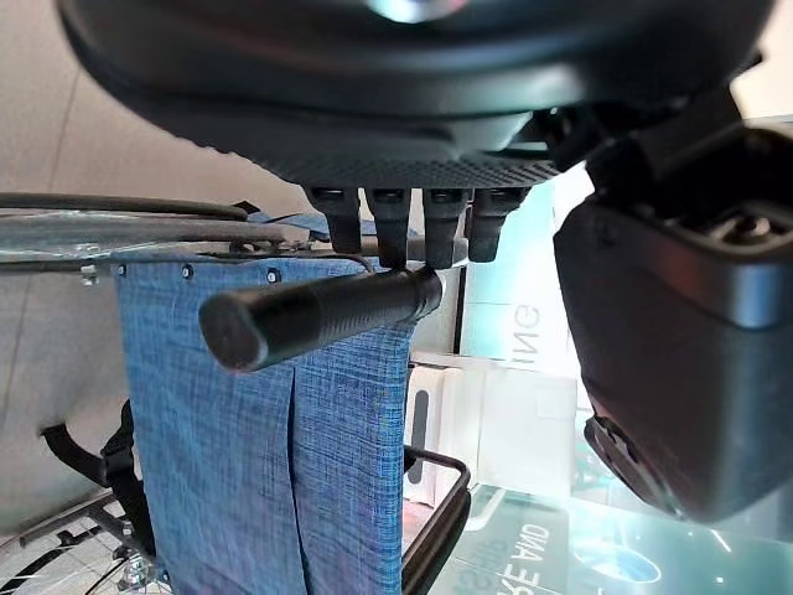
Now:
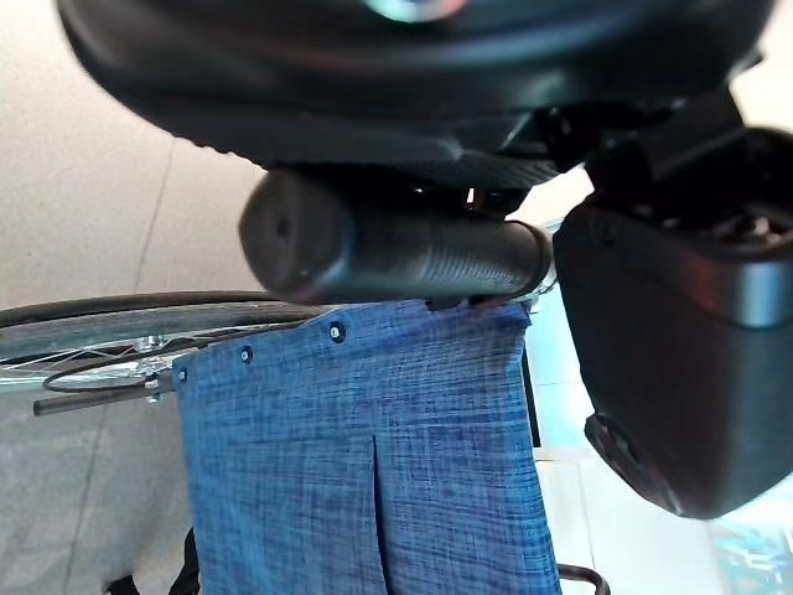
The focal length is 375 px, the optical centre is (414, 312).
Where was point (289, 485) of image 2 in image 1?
[221, 388]
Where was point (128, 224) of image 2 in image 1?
[48, 68]
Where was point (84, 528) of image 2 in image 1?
[17, 382]
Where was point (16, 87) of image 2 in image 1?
out of view
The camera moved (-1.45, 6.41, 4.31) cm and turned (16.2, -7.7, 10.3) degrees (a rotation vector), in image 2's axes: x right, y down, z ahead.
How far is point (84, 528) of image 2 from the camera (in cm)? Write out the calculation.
Same point in image 1: (17, 382)
Lens distortion: small
Corrected for the turn = (17, 382) rotated by (-16.2, 7.7, -10.3) degrees = (100, 552)
Disparity in y = 552 - 528 = 24 px
Pixels from centre = 552 - 312 = 240 px
Depth = (focal length * move down - pixels from centre * move ahead) / disparity = (375 * 6.41 - 240 * 4.31) / 24 = (2403.75 - 1034.4) / 24 = 1369.35 / 24 = 57.1 cm
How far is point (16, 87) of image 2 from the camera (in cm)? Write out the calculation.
Same point in image 1: out of view, so can't triangulate
Depth by eye: about 61.9 cm
